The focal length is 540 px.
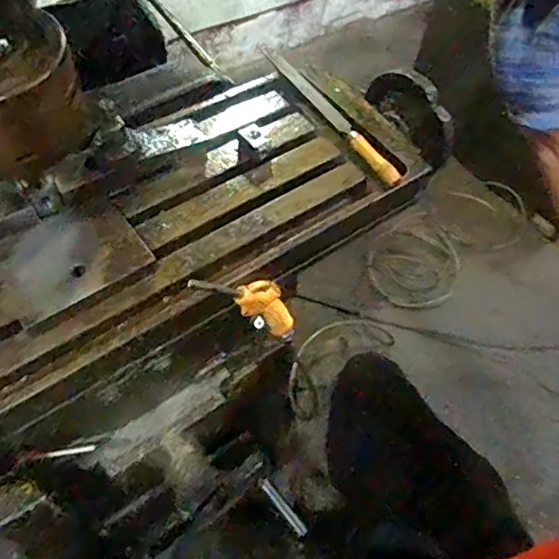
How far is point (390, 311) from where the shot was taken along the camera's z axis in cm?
153.7

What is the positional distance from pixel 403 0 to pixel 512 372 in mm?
1740

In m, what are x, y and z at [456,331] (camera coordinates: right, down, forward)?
(0.513, 0.151, 1.572)

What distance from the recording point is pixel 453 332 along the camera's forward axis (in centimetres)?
157.2

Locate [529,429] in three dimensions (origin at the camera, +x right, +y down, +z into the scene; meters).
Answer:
(0.649, 0.389, 1.406)

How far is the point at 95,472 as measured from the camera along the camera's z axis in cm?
59.2

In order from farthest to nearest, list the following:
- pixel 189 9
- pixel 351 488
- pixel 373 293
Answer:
1. pixel 189 9
2. pixel 373 293
3. pixel 351 488

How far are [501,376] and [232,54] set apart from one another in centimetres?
144.5

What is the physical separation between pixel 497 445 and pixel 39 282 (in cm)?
126.7

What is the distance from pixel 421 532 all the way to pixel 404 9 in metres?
2.392

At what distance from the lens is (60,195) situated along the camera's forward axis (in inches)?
20.33

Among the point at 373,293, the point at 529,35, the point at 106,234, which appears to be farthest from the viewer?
the point at 373,293

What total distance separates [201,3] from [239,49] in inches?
9.43

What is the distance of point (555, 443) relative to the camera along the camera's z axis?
1.385 metres

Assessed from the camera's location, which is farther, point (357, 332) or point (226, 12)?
point (226, 12)

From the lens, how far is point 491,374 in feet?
4.869

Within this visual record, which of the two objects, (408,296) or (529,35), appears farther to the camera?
(408,296)

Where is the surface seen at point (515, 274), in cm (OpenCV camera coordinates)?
(74.9, -1.5, 172.2)

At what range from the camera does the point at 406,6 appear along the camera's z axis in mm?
2434

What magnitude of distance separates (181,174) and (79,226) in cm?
12.7

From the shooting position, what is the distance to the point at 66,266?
1.630 feet

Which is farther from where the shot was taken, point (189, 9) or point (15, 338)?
point (189, 9)

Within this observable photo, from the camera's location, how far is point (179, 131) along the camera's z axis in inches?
22.68
